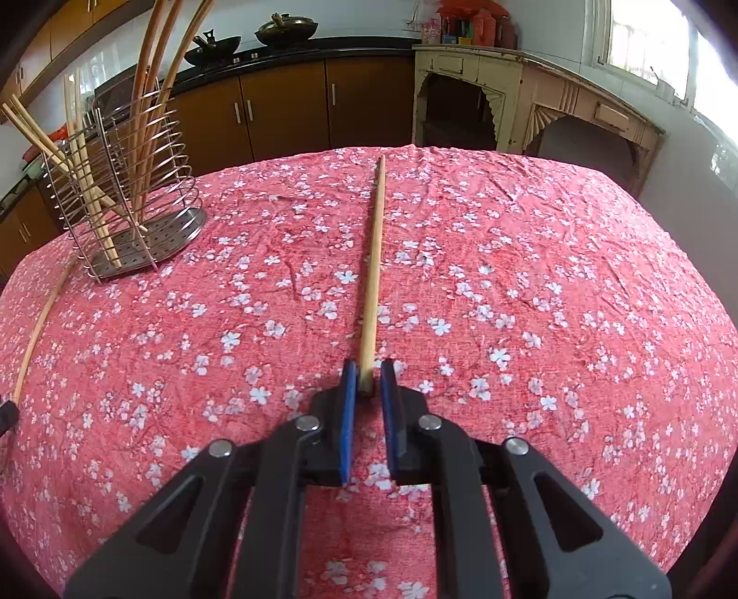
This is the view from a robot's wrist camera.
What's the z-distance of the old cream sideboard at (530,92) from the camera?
about 41.7 centimetres

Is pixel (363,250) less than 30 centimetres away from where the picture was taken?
yes

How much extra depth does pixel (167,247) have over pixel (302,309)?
about 3.1 centimetres

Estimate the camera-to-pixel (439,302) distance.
about 15.3 centimetres

